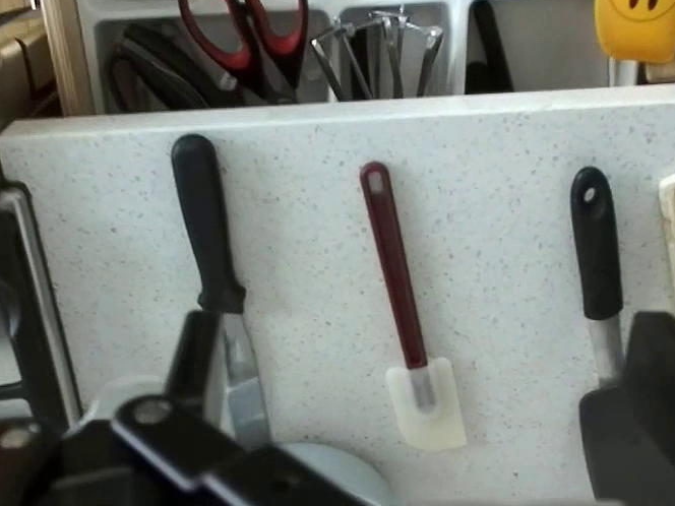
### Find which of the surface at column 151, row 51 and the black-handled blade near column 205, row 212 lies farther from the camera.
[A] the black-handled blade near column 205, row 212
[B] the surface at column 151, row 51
[B]

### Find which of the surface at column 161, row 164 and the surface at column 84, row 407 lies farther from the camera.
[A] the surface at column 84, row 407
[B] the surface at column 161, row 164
[A]

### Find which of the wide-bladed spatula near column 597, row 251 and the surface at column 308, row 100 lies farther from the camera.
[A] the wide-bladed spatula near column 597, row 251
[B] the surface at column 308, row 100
[B]

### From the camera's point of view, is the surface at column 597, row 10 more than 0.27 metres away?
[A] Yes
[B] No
[A]

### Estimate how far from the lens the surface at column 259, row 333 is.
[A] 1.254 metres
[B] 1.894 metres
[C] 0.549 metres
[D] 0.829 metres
[C]

